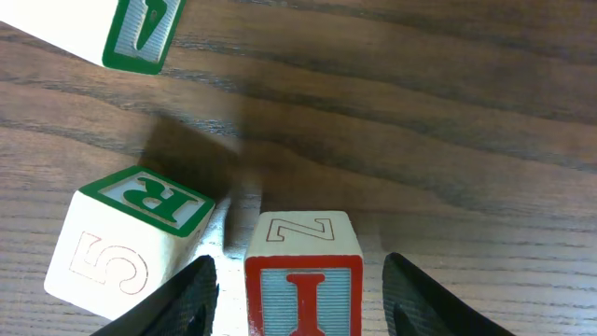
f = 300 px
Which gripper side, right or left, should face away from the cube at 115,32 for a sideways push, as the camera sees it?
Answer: Right.
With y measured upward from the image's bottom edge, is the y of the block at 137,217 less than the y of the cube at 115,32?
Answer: Yes.
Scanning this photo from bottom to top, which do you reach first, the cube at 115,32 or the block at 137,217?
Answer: The block.
